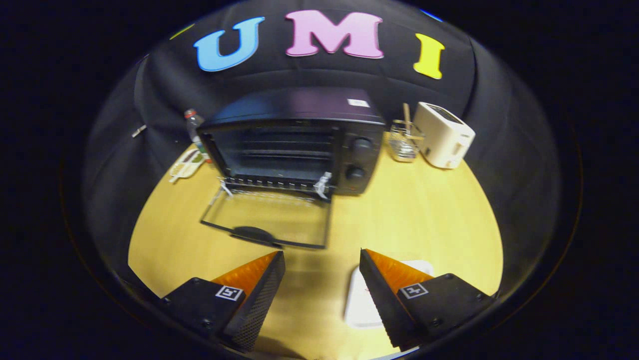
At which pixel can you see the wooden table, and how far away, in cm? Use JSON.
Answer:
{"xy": [424, 215], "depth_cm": 30.1}

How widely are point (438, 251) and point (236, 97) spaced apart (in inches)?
37.00

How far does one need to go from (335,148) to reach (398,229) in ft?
0.712

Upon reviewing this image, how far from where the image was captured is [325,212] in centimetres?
31.4

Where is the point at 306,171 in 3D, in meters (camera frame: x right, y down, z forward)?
(-0.037, -0.026, 0.345)

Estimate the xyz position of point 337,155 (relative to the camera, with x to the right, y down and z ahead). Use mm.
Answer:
(21, -47, 243)

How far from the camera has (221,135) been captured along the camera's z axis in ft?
0.847

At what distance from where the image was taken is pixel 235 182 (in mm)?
309

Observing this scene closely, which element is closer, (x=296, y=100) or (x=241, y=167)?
(x=296, y=100)

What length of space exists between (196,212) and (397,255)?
45.5 centimetres

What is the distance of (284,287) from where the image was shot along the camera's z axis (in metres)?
0.203

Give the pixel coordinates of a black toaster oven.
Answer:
[299, 140]

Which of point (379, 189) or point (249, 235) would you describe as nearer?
point (249, 235)

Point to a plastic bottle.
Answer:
[191,126]

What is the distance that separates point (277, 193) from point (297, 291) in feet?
0.762

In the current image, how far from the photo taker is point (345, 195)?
34.7 centimetres

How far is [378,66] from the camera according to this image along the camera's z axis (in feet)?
1.384

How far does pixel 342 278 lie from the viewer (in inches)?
8.69

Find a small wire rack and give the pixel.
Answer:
[404,142]

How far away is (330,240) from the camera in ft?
0.901

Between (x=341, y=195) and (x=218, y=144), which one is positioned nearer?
(x=218, y=144)

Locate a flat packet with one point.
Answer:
(187, 165)

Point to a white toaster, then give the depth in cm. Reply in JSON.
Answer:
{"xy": [444, 135], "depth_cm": 29.5}
